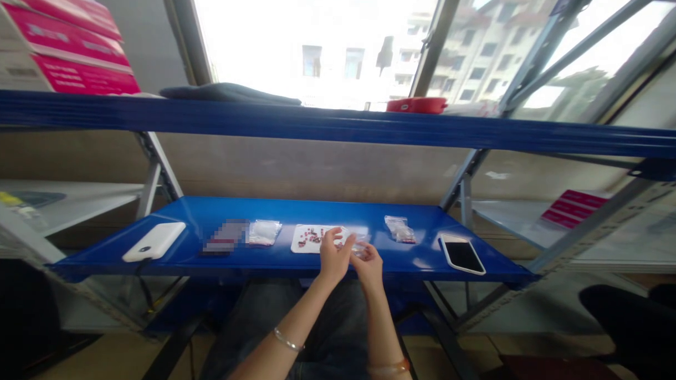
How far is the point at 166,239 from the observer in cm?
42.2

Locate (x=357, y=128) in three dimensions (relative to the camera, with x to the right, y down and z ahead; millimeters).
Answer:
(24, -104, 226)

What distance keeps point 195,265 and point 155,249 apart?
0.101 metres

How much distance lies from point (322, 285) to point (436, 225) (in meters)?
0.723

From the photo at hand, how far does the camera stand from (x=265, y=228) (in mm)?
523

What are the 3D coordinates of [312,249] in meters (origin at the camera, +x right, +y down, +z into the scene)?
(-0.070, 0.211, 0.467)

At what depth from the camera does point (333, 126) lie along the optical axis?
22.6 centimetres

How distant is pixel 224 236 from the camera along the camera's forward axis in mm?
478

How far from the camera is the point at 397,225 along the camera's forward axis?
0.575m

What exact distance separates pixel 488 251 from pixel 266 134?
75.0cm

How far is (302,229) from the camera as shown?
54.6cm

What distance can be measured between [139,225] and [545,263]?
118.4 cm

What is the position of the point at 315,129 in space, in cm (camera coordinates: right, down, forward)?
(-3.0, -10.6, 22.8)

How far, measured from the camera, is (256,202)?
0.806 metres

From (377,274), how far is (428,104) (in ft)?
1.284

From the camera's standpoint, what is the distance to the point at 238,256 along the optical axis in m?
0.439

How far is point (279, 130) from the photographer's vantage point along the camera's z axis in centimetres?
23.0
